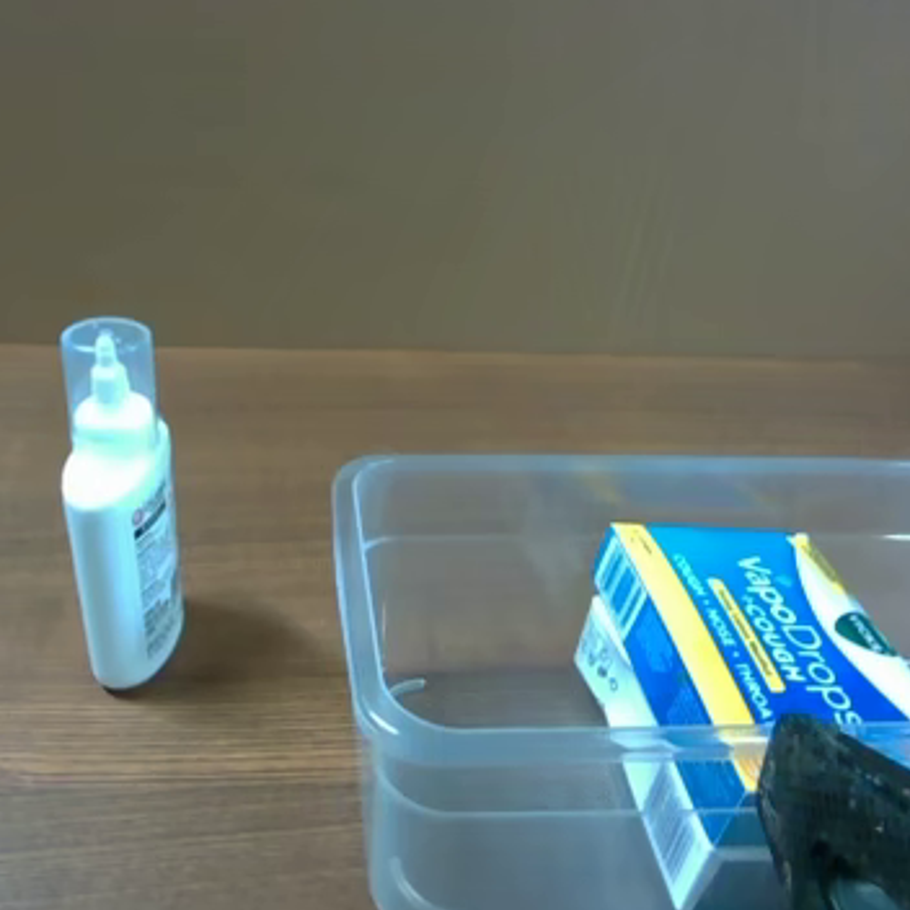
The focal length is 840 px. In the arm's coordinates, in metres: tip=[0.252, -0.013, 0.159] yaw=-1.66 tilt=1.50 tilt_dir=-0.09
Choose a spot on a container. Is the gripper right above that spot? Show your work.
Container: pixel (502, 818)
Going straight down, the gripper lands: below the image
Error right in the image ≈ 0.042 m
Error up in the image ≈ 0.075 m
Image right, in the arm's axes = (cos(yaw), sin(yaw)) = (cos(-1.66), sin(-1.66)) = (-0.089, -0.996)
Image up, in the arm's axes = (-sin(yaw), cos(yaw)) = (0.996, -0.089)
Move = error right × image right + error up × image up = 0.042 × (-0.089, -0.996) + 0.075 × (0.996, -0.089) = (0.071, -0.049) m
New position = tip + move = (0.252, -0.013) + (0.071, -0.049) = (0.323, -0.062) m
Distance to move = √(0.071² + (-0.049)²) = 0.086 m
Lined up (within 0.02 m)? 0.086 ≥ 0.02, so no
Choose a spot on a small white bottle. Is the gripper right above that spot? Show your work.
Small white bottle: pixel (117, 469)
Going straight down, the gripper lands: below the image
Error right in the image ≈ -0.080 m
Error up in the image ≈ 0.180 m
Image right, in the arm's axes = (cos(yaw), sin(yaw)) = (cos(-1.66), sin(-1.66)) = (-0.089, -0.996)
Image up, in the arm's axes = (-sin(yaw), cos(yaw)) = (0.996, -0.089)
Move = error right × image right + error up × image up = -0.080 × (-0.089, -0.996) + 0.180 × (0.996, -0.089) = (0.186, 0.064) m
New position = tip + move = (0.252, -0.013) + (0.186, 0.064) = (0.438, 0.051) m
Distance to move = √(0.186² + 0.064²) = 0.197 m
Lined up (within 0.02 m)? 0.197 ≥ 0.02, so no
